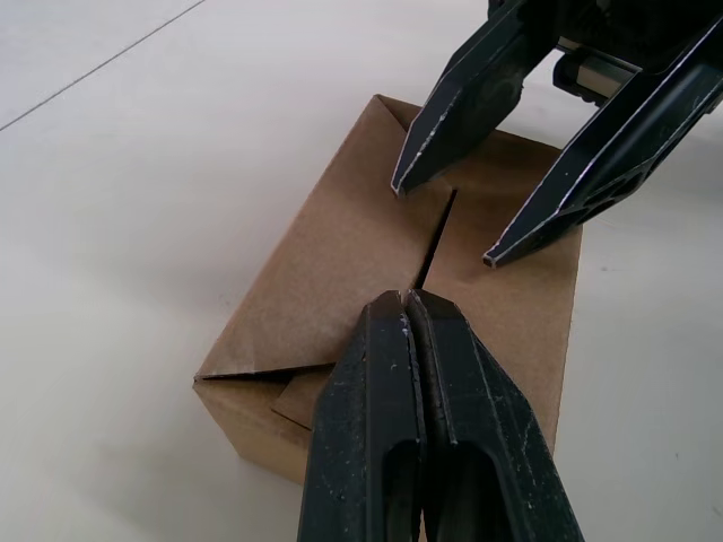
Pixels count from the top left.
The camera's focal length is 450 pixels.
Depth to the spot at (529, 238), please. (in inches) Answer: Around 4.0 inches
Could you tell me how far apart the spot at (343, 375) and the spot at (482, 177) really are (inches)? Answer: Around 3.2 inches
Need to know if the spot at (482, 177) is further from the camera than the spot at (557, 306). Answer: Yep
Which has the larger distance to the camera, the spot at (242, 334) or the spot at (343, 375)? Answer: The spot at (242, 334)
Could you check if the spot at (410, 203) is closer to the camera than 2.7 inches? Answer: Nope
How far does the spot at (419, 130) lie from the point of view of this shot (inches)? Answer: Around 4.5 inches
